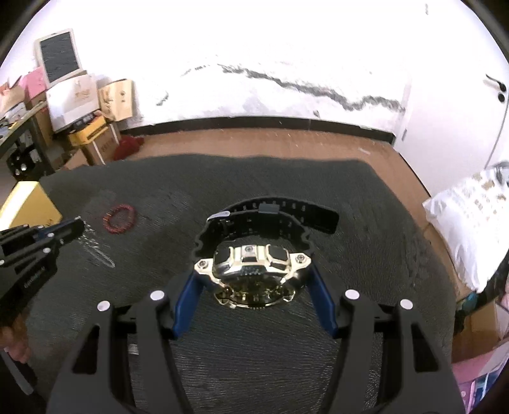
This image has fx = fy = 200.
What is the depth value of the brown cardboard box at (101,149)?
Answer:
~42.3 inches
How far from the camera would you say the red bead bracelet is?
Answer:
~10.0 inches
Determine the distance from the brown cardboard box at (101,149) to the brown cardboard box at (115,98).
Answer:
~16.5 inches
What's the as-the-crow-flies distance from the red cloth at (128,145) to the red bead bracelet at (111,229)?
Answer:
~52.9 inches
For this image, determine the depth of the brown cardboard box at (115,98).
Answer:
~40.8 inches
